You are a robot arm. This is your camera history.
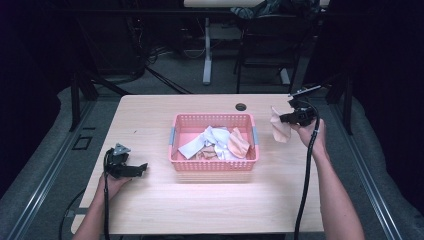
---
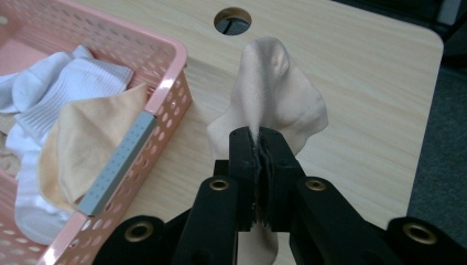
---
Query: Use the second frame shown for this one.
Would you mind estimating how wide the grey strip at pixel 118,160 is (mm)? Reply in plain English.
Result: Somewhere near 13 mm.
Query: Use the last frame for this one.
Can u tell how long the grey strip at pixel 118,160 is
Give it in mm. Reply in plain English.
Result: Roughly 79 mm.
